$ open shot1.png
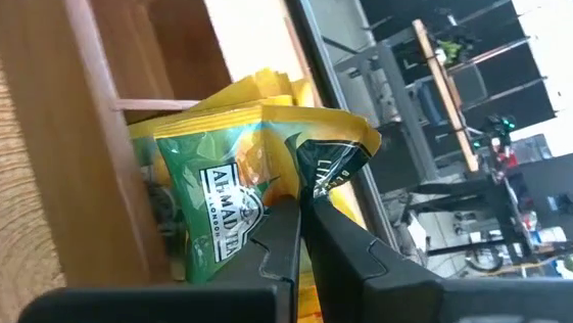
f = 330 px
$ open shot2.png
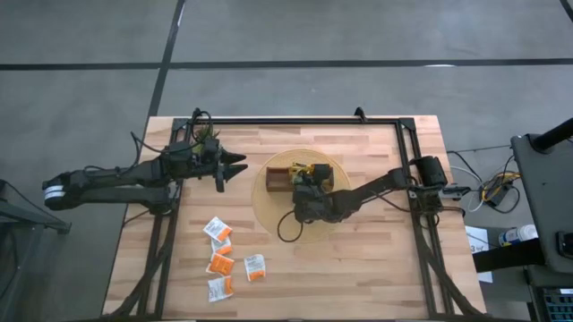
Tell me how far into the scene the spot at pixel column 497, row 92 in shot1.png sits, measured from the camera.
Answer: roughly 3.6 m
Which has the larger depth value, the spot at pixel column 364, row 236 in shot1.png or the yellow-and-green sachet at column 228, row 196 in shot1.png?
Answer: the yellow-and-green sachet at column 228, row 196 in shot1.png
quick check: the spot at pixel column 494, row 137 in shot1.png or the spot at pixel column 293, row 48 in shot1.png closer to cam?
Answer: the spot at pixel column 293, row 48 in shot1.png
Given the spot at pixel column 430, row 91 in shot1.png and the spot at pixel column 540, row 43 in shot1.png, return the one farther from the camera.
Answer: the spot at pixel column 540, row 43 in shot1.png
